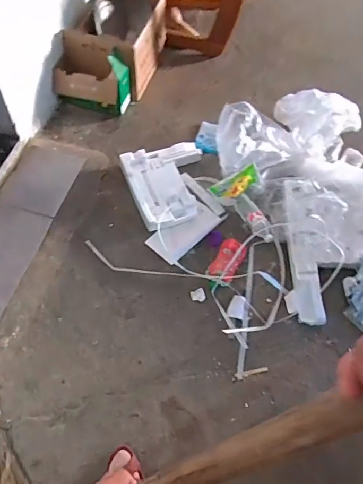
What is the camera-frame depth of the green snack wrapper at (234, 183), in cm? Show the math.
Edge pixels: (215, 195), (258, 170)
Actual size across the view ≈ 19.7 cm
Apparent size = sqrt((258 - 215)^2 + (195 - 170)^2) = 50 px
Focal length ≈ 390 px
Depth = focal length * actual size / apparent size = 390 * 19.7 / 50 = 153.7 cm
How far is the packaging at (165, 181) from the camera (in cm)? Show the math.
Edge pixels: (158, 149), (158, 229)
Actual size across the view ≈ 32.9 cm
Apparent size = 229 - 149 = 80 px
Depth = focal length * actual size / apparent size = 390 * 32.9 / 80 = 160.4 cm
